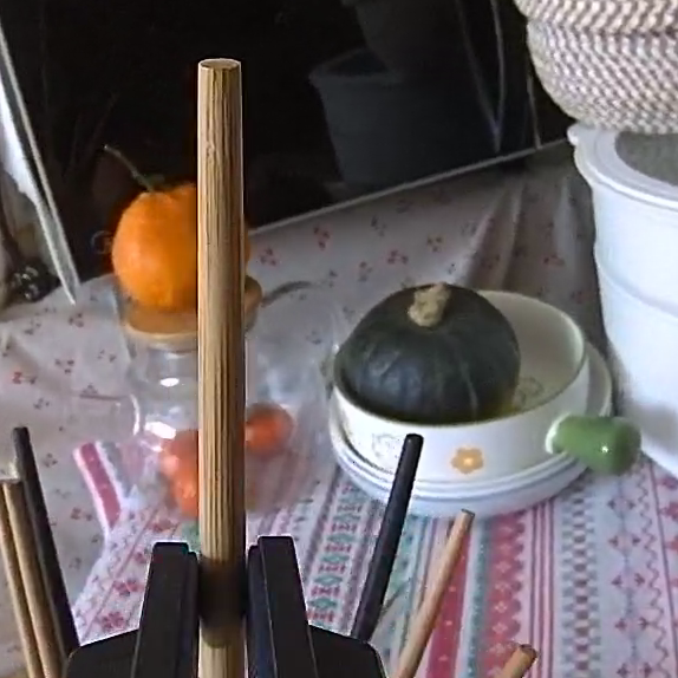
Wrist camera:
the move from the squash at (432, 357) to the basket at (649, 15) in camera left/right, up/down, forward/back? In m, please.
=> right 0.108; up 0.179; back 0.073
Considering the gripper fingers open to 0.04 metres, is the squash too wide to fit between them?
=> yes
